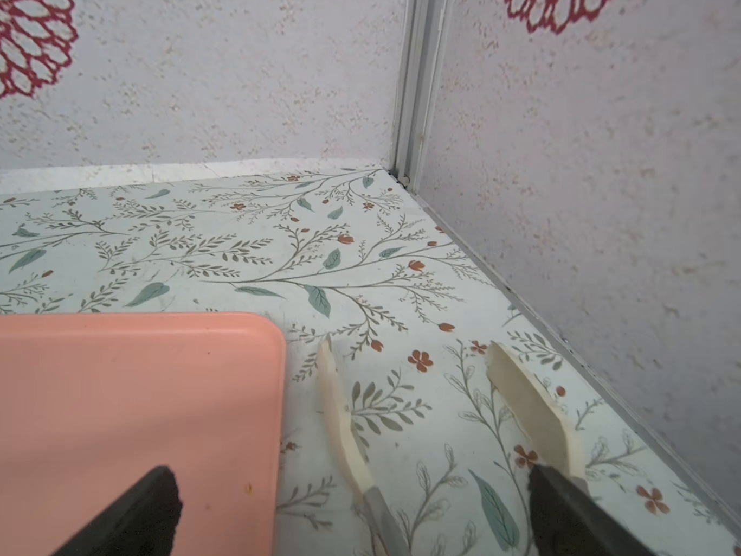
* **depth to the pink tray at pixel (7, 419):** 19.3 cm
* **the pink tray left/right from fingers:** left 18.3 cm
